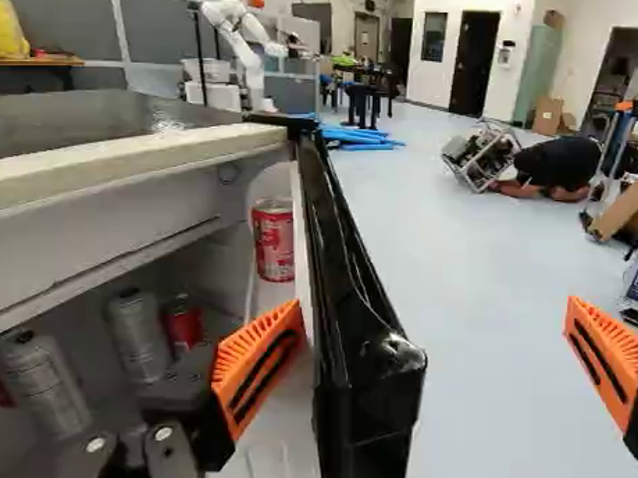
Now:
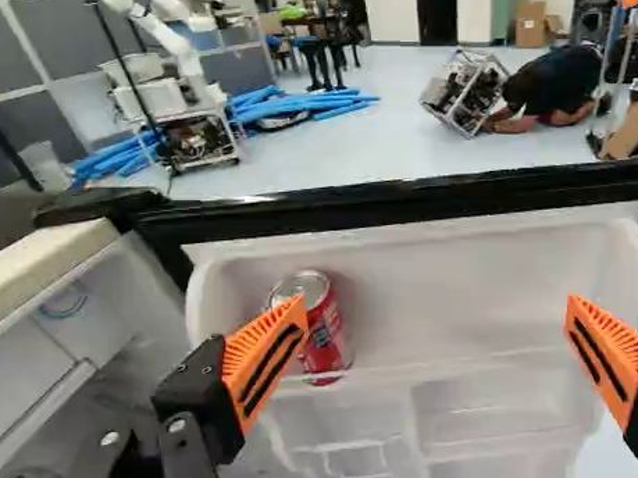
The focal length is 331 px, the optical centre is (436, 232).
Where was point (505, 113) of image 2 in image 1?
[512, 182]
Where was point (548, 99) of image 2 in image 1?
[551, 174]
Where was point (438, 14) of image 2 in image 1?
[469, 90]
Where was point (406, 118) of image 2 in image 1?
[425, 164]
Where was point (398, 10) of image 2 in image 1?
[435, 79]
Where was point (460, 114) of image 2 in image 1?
[473, 171]
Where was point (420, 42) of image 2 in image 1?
[448, 109]
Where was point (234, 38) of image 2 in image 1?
[296, 67]
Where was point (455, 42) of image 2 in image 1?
[479, 115]
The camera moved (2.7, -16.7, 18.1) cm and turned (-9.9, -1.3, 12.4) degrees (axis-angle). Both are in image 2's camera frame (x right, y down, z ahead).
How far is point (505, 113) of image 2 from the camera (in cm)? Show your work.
Match in image 1: (512, 182)
Lens distortion: small
Corrected for the turn = (512, 182) rotated by (9.9, 1.3, -12.4) degrees = (504, 104)
Parallax in y = 104 − 113 = -9 px, too small to triangulate
Depth by eye ≈ 259.9 cm
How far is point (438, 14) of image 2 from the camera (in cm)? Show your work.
Match in image 1: (469, 90)
Lens distortion: small
Corrected for the turn = (469, 90) rotated by (9.9, 1.3, -12.4) degrees = (439, 11)
Parallax in y = 11 − 14 = -3 px, too small to triangulate
Depth by eye ≈ 631.0 cm
